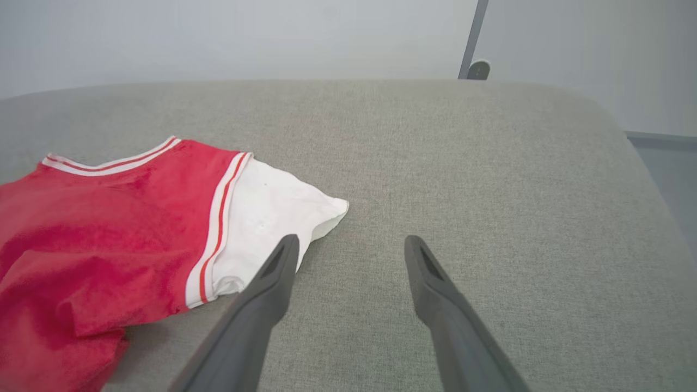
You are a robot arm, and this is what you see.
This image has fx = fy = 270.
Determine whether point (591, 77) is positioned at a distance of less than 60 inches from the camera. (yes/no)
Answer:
yes
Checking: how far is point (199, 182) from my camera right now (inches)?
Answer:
10.4 inches
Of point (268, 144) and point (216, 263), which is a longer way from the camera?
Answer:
point (268, 144)
